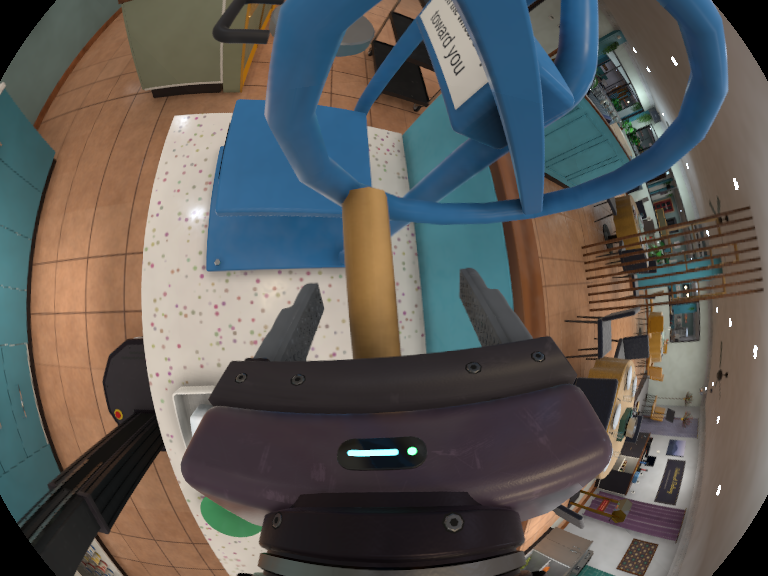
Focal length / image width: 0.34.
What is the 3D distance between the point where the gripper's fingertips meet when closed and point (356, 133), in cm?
32.3

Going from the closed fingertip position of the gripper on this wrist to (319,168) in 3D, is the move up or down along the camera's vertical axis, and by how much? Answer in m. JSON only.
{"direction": "up", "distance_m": 0.052}

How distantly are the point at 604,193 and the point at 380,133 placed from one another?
2.081ft

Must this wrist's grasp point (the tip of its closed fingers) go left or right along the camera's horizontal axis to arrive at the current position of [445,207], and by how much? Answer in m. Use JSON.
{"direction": "right", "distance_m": 0.042}

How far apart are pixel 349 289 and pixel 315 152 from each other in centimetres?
6.8

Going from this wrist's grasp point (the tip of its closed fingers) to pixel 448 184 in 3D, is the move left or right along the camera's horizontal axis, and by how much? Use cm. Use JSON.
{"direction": "right", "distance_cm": 5.3}

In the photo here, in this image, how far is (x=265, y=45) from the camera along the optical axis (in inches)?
51.80

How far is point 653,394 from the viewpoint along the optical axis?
16.506ft

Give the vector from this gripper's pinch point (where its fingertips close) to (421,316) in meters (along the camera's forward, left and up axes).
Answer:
(0.451, -0.085, -0.066)

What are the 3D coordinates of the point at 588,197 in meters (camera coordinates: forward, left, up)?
(0.139, -0.145, 0.064)

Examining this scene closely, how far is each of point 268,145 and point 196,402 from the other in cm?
46.6

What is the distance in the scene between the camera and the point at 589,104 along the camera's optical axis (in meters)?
1.280

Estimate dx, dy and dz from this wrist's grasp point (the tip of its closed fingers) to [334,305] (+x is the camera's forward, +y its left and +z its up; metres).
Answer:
(0.364, 0.104, -0.035)

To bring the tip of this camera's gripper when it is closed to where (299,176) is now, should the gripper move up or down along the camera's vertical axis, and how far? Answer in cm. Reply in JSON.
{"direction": "up", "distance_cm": 5.1}

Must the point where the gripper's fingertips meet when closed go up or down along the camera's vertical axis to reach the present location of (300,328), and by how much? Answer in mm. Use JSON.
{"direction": "down", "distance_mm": 19}

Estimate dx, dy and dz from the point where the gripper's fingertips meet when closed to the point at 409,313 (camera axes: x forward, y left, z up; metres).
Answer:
(0.438, -0.055, -0.058)

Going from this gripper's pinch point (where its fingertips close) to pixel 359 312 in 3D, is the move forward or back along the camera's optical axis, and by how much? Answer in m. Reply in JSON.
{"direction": "back", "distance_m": 0.038}

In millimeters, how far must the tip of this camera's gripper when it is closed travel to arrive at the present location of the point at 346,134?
316

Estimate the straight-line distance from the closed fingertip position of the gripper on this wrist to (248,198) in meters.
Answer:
0.244

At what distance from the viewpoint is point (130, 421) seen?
568 millimetres
